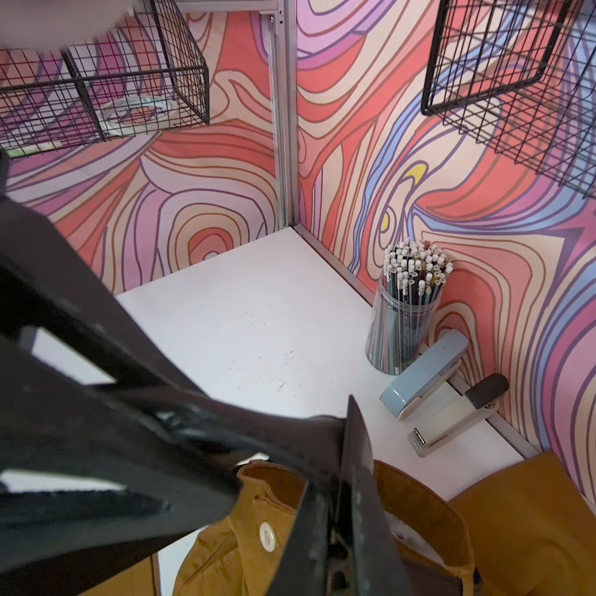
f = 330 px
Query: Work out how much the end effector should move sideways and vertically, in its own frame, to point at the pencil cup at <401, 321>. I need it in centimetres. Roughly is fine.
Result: 7 cm to the right, 14 cm down
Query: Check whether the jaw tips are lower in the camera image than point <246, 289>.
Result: Yes
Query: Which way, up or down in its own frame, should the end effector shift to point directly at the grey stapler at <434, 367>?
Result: Down
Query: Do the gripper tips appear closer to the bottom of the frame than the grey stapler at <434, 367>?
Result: Yes
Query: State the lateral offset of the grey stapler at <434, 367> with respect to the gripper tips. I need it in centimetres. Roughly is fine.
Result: 12 cm to the right
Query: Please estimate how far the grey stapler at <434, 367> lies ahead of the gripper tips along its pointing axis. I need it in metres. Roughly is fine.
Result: About 0.32 m
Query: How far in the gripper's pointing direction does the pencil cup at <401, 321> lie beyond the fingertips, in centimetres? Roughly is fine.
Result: About 32 cm
